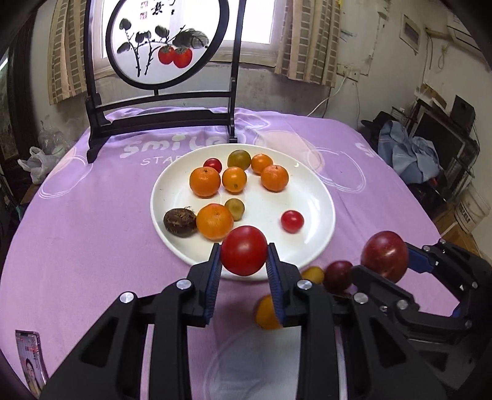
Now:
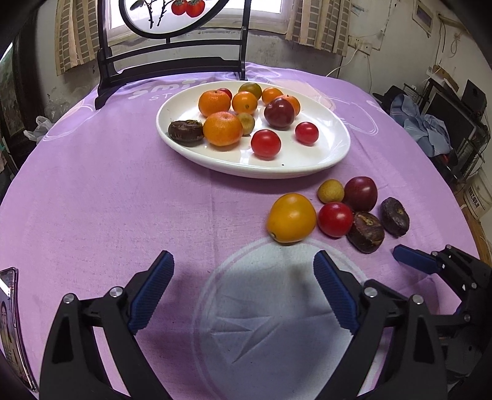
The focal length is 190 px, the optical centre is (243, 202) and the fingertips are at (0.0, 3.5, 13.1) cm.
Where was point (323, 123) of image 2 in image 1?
[310, 197]
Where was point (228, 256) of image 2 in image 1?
[226, 339]
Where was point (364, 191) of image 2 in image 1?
[342, 275]
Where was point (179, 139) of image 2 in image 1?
[174, 233]
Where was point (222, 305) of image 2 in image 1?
[224, 373]
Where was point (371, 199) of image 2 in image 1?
[347, 281]
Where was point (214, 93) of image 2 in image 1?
[204, 173]
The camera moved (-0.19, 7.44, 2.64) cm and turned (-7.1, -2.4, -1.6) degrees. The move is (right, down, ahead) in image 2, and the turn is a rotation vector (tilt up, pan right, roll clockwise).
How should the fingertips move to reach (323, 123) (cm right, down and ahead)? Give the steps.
In image 1: (310, 197)
Lens distortion: too large to triangulate
Depth ≈ 25.7 cm
Right of the camera ≈ 12.5 cm
Down from the camera ≈ -12.4 cm
Offset = (right, down, depth) − fingertips = (12.5, -12.4, 25.7) − (0.0, 3.5, 13.1) = (12.5, -15.9, 12.6) cm
Between the fingers? no
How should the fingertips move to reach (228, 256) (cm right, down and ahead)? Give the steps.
In image 1: (226, 339)
Lens distortion: too large to triangulate
Depth ≈ 14.2 cm
Right of the camera = (x − centre x) × depth / focal length = (228 − 243) × 14.2 / 190 = -1.1 cm
Down from the camera = (y − centre y) × depth / focal length = (256 − 202) × 14.2 / 190 = 4.0 cm
Offset = (right, down, depth) − fingertips = (-1.1, 4.0, 14.2) − (0.0, 3.5, 13.1) = (-1.1, 0.5, 1.1) cm
Between the fingers? maybe
